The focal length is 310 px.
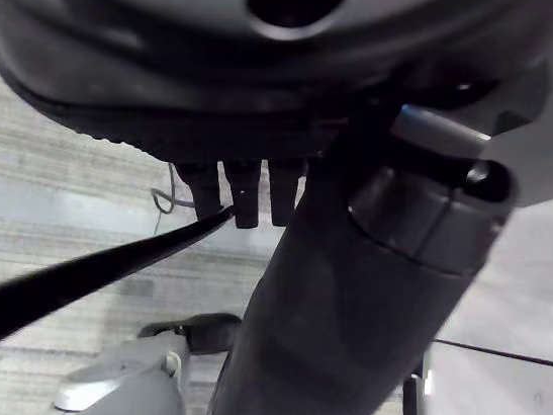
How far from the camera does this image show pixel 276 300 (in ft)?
0.200

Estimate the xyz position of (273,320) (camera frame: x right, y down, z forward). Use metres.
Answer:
(-0.001, 0.023, 0.062)

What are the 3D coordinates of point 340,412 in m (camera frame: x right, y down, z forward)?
(0.013, 0.042, 0.062)

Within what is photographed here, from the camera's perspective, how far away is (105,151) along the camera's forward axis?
2.070ft

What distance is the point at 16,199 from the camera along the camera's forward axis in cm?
58.9

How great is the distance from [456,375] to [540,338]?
19.0cm

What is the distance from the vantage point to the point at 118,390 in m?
0.286

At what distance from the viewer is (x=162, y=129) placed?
0.069m

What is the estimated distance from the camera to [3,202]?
0.584m

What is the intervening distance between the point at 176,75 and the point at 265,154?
3.1 cm

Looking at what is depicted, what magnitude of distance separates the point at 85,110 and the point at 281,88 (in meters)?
0.041

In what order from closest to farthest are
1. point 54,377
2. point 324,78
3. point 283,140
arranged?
point 324,78 < point 283,140 < point 54,377

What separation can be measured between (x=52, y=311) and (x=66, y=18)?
0.043 meters

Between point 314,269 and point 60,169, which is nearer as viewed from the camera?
point 314,269

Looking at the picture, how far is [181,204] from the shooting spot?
2.098ft

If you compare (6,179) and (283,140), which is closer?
(283,140)

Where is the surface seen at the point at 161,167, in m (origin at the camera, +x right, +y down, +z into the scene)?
(-0.243, -0.084, 0.645)

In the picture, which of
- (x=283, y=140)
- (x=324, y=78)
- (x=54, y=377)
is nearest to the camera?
(x=324, y=78)

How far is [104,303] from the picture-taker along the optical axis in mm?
581

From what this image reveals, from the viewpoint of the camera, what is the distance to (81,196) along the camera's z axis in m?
0.609

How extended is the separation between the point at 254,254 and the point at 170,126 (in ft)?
1.946

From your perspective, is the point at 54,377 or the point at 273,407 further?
the point at 54,377

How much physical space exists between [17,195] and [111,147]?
193 millimetres
